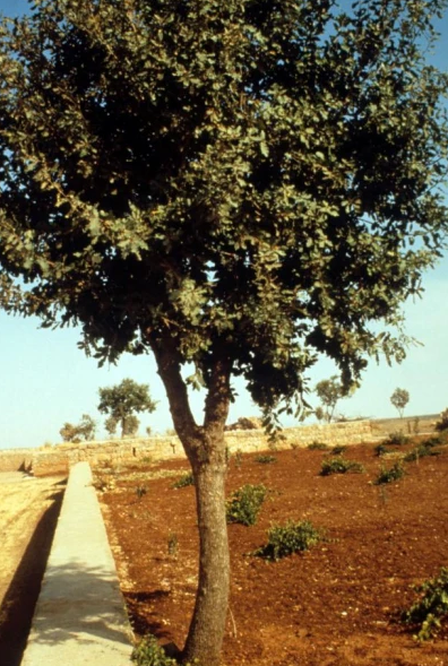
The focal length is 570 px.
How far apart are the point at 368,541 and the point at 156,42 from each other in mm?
8884

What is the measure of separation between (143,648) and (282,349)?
343 cm

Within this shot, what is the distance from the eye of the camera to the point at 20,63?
6087mm

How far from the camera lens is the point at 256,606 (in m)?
7.75

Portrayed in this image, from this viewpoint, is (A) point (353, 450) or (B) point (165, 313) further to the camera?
(A) point (353, 450)

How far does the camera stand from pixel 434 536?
10211 millimetres

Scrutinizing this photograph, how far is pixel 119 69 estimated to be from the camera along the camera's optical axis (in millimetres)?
5819

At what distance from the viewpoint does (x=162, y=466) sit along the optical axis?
27.7 m

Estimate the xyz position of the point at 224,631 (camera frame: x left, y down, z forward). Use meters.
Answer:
(-0.01, 3.51, 6.46)

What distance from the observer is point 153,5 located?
622 cm

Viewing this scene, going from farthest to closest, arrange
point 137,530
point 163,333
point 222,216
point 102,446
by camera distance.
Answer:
point 102,446 > point 137,530 > point 163,333 > point 222,216

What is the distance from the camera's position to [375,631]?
651 centimetres

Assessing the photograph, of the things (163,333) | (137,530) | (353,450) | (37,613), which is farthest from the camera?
(353,450)

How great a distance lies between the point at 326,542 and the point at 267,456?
15528 millimetres

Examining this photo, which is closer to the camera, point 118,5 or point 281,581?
point 118,5

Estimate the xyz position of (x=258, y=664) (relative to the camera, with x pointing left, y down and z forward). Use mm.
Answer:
(-374, 3596, 5947)

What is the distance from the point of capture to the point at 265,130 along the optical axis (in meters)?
5.80

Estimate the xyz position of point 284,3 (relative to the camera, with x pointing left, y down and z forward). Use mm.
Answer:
(-624, -3376, 6053)

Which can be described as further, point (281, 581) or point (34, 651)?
point (281, 581)

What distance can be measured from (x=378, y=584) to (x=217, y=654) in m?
3.27

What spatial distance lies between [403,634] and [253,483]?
13193mm

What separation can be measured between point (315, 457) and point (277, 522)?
12472 mm

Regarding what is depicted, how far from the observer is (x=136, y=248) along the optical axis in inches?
196
